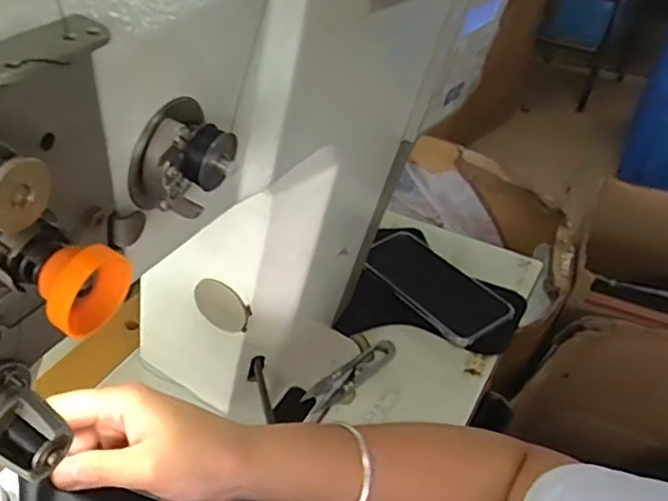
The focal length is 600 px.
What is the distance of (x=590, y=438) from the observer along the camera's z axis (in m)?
1.17

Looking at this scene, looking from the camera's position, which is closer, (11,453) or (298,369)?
(11,453)

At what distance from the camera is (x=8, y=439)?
0.502ft

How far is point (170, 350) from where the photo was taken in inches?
19.95

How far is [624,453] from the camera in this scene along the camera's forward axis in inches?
45.66

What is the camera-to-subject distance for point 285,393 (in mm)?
557

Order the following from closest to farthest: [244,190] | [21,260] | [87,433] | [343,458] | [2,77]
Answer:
1. [2,77]
2. [21,260]
3. [244,190]
4. [87,433]
5. [343,458]

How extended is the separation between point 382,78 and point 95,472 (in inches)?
11.89

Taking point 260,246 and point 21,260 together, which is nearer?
point 21,260

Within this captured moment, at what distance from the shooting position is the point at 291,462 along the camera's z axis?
0.35 m

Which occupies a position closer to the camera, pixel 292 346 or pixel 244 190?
pixel 244 190

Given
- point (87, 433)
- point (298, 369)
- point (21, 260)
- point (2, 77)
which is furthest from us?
point (298, 369)

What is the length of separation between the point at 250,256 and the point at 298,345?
22.3 cm

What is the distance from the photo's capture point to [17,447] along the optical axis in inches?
6.02

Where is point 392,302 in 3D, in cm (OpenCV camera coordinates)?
(5.8, 5.7, 66.6)

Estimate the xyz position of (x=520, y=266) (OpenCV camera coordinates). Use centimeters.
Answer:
(20.6, 2.0, 74.2)

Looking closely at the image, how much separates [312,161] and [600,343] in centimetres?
87.1

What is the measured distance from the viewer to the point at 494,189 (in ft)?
4.36

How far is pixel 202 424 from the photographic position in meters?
0.33

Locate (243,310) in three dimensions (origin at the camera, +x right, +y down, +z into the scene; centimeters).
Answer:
(-6.7, 4.3, 42.6)

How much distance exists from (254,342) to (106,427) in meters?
0.15

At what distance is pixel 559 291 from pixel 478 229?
16.13 inches

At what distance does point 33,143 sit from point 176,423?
0.729 ft
